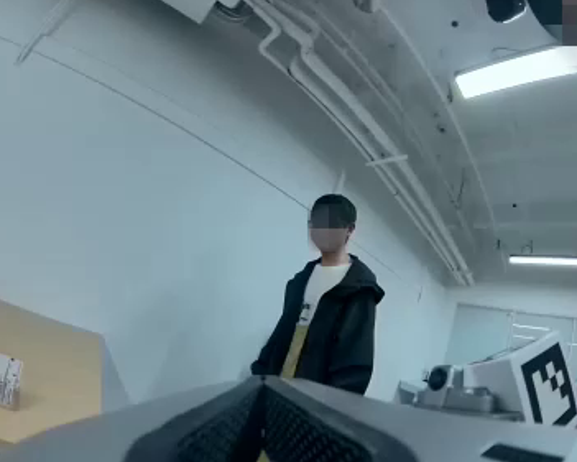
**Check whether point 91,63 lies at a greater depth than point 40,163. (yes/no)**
yes

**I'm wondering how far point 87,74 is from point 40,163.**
24 in

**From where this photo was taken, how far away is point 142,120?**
51 in

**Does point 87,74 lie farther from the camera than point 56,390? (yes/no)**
yes

